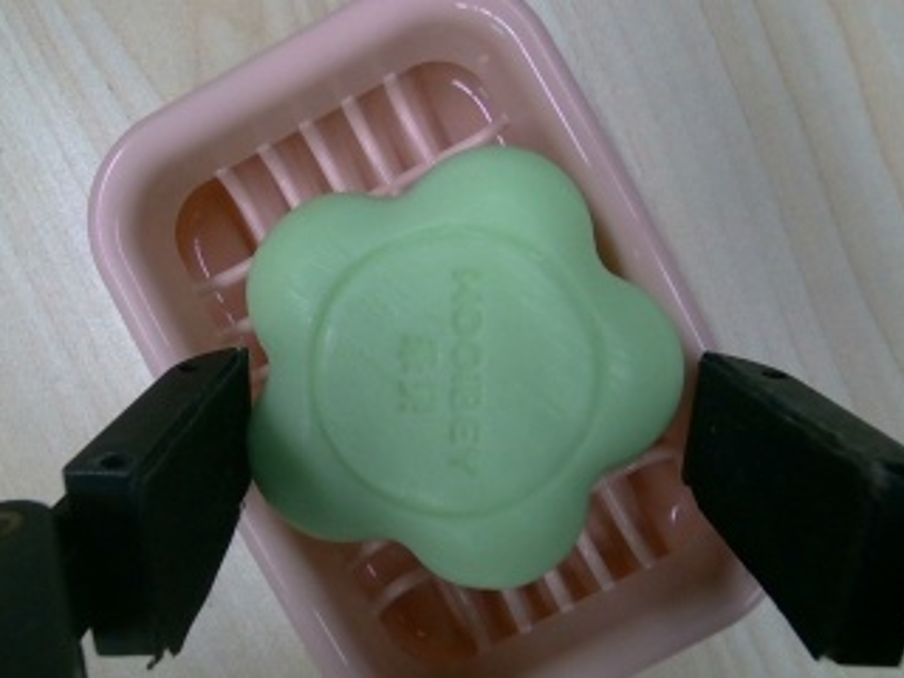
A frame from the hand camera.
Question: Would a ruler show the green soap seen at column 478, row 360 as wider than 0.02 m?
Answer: yes

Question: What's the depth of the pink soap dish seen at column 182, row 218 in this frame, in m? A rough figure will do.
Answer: 0.11 m

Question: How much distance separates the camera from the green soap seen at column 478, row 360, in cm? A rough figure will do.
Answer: 8 cm

